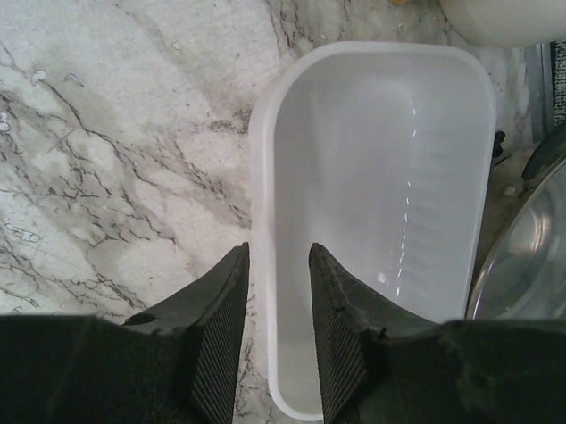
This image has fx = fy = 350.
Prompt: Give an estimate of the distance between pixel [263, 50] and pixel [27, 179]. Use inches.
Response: 6.3 inches

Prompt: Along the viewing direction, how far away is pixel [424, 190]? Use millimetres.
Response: 280 millimetres

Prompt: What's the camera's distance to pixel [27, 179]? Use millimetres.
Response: 197 millimetres

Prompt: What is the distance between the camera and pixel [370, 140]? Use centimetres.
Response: 26.7 centimetres

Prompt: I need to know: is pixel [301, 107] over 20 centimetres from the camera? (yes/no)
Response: Yes

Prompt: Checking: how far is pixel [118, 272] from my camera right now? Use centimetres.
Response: 23.0 centimetres

